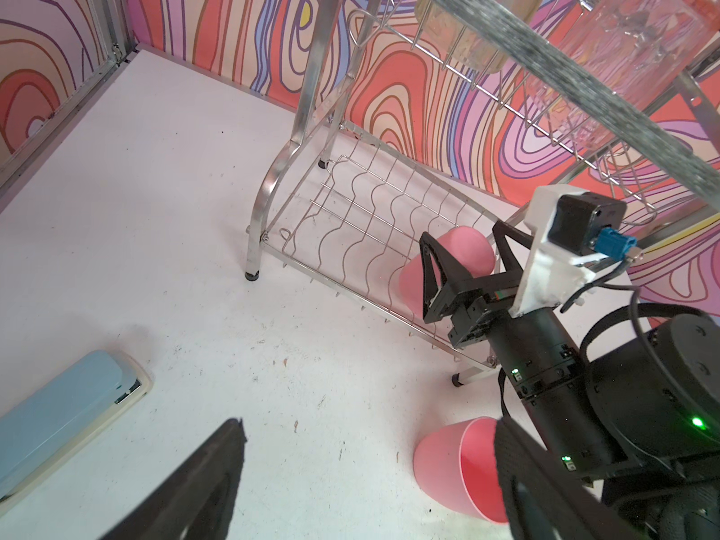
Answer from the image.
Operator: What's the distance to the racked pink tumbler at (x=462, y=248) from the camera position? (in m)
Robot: ~0.313m
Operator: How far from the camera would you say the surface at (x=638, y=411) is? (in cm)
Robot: ~16.4cm
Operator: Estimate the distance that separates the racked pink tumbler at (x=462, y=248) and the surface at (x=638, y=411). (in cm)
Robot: ~18.3cm
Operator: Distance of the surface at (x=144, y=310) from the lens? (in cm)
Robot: ~32.3cm
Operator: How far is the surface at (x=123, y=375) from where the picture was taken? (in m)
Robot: ~0.242m
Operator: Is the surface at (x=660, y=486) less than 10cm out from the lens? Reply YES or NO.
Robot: NO
